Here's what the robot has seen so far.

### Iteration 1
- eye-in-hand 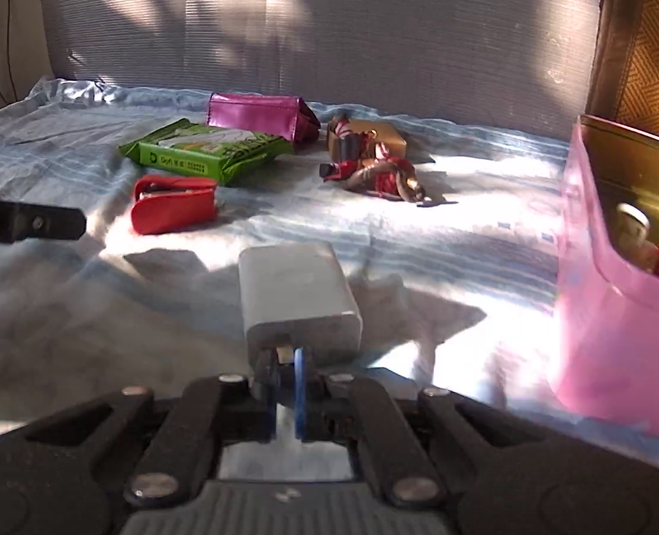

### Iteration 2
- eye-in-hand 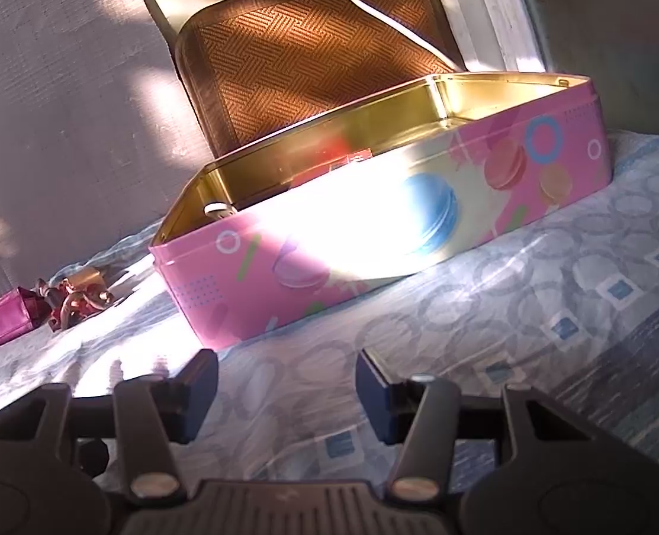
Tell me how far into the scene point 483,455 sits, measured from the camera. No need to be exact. roughly 121 mm
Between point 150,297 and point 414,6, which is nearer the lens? point 150,297
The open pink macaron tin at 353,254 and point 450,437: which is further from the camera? the open pink macaron tin at 353,254
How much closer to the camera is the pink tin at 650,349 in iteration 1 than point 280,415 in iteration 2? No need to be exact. 44 mm
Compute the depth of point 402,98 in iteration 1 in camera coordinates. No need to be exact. roughly 445 mm
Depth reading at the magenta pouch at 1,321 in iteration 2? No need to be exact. roughly 404 mm
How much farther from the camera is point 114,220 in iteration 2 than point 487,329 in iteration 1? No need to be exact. 312 mm
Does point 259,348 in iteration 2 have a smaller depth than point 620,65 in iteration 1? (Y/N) Y
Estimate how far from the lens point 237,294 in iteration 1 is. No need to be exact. roughly 216 mm
